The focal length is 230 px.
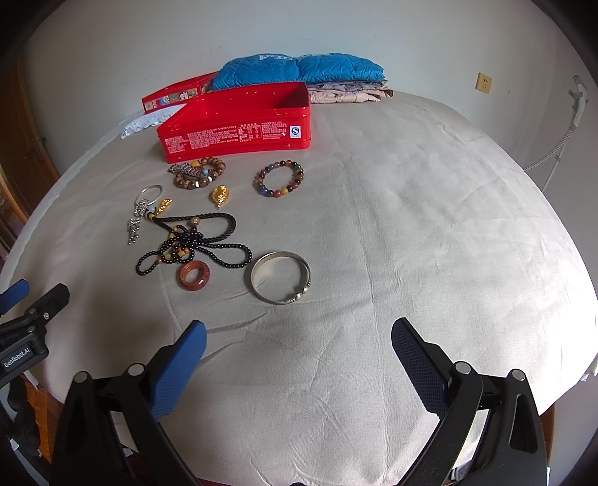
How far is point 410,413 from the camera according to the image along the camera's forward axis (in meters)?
0.117

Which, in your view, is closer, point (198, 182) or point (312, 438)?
point (312, 438)

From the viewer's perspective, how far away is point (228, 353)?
0.490 feet

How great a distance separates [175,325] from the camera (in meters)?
0.161

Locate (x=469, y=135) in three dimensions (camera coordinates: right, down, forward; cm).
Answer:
(46.0, -32.4, 43.0)

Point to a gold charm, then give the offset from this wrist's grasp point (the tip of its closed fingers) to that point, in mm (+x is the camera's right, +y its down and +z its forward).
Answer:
(221,195), offset (-90, -104, 118)

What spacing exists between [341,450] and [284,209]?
222mm

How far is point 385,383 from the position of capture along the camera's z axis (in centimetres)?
13.3

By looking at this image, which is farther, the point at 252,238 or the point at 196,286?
the point at 252,238

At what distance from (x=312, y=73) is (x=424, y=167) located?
0.398 m

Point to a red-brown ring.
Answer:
(194, 276)

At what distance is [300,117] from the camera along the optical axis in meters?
0.280

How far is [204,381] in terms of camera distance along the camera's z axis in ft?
0.443

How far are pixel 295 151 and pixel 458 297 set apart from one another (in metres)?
0.283

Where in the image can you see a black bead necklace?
(194, 243)

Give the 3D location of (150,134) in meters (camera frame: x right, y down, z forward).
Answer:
(-0.394, -0.321, 0.453)

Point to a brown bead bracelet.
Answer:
(200, 176)

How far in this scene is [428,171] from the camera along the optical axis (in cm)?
29.1

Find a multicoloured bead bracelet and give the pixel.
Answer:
[279, 178]

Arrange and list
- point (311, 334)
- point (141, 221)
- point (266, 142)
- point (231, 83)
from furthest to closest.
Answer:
point (231, 83), point (266, 142), point (141, 221), point (311, 334)

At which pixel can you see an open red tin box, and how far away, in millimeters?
(239, 127), 289 millimeters

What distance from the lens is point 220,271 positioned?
192 mm

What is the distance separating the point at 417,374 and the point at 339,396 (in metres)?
0.073
